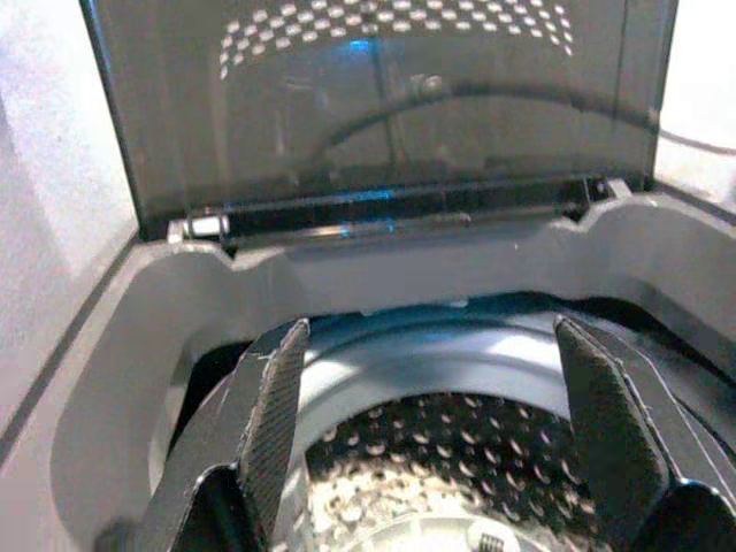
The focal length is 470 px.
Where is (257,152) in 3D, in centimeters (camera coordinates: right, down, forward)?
(-8.8, -9.4, 35.9)

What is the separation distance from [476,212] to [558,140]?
9.0cm

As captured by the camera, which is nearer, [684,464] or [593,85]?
[684,464]

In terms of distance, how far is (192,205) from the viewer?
366mm

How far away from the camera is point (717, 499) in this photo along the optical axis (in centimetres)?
6.5

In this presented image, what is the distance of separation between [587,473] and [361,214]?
316 mm

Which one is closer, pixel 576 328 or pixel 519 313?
pixel 576 328

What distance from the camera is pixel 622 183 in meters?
0.398

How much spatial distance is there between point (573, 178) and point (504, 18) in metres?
0.141

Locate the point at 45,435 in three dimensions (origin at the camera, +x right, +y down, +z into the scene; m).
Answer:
(-0.124, 0.061, 0.178)

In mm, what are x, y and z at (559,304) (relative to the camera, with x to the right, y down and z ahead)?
(174, 27, 432)

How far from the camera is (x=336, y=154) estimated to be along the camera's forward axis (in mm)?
371

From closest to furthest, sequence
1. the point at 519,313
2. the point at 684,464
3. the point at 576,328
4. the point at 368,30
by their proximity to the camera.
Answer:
the point at 684,464, the point at 576,328, the point at 368,30, the point at 519,313

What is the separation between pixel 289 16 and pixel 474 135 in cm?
16.5

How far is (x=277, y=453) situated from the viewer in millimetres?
84

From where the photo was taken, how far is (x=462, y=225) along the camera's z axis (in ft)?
1.259

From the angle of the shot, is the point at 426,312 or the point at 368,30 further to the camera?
the point at 426,312

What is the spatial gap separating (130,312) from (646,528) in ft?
0.886

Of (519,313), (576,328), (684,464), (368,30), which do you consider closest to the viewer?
(684,464)

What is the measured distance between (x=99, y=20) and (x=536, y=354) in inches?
17.69

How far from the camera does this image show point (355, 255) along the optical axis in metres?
0.375

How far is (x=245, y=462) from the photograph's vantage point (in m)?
0.070

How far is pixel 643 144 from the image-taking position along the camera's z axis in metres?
0.396
